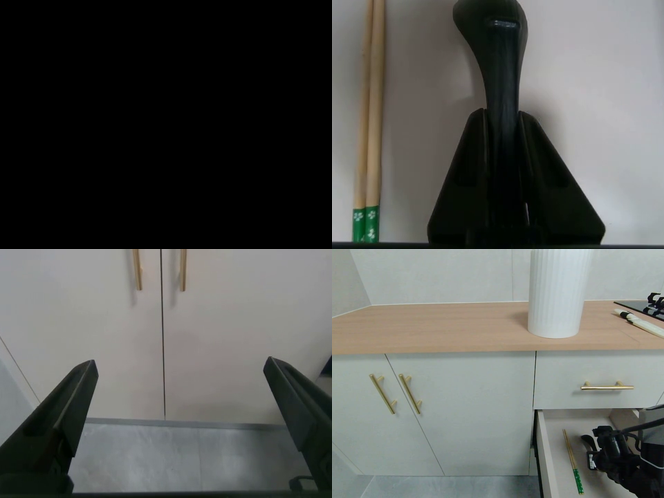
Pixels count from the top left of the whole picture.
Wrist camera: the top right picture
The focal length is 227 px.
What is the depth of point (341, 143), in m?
0.149
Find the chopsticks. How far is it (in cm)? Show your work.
Position in the image: (369, 110)
Edge pixels: (361, 120), (382, 121)
Apparent size = sqrt((382 - 361)^2 + (121 - 120)^2) = 21 px
Actual size ≈ 1.3 cm
Depth = focal length * actual size / apparent size = 227 * 1.3 / 21 = 14.1 cm
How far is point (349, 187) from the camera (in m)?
0.146
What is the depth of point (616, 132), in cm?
15.4
